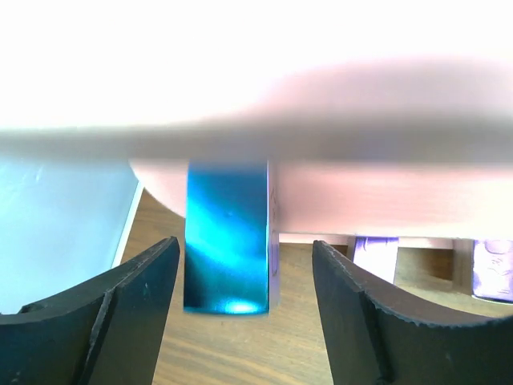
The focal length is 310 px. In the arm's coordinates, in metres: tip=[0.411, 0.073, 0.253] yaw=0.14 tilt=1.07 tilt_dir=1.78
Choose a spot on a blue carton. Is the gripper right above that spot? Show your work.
Blue carton: pixel (227, 237)
Spot straight below the gripper: (244, 246)
Offset right in the picture ≈ -0.007 m
Offset up in the picture ≈ 0.004 m
Picture right, in the arm's axes = (cos(yaw), sin(yaw)) = (cos(0.14), sin(0.14)) = (0.990, 0.140)
Picture up, in the arm's axes = (-sin(yaw), cos(yaw)) = (-0.140, 0.990)
Move = offset right * picture right + offset up * picture up = -0.007 * (0.990, 0.140) + 0.004 * (-0.140, 0.990) = (-0.007, 0.003) m
Goal = tip + move = (0.411, 0.073) + (-0.007, 0.003) = (0.404, 0.076) m
Distance to move = sqrt((-0.007)^2 + 0.003^2) = 0.008 m
Lined up (within 0.02 m)? 0.008 < 0.02, so yes
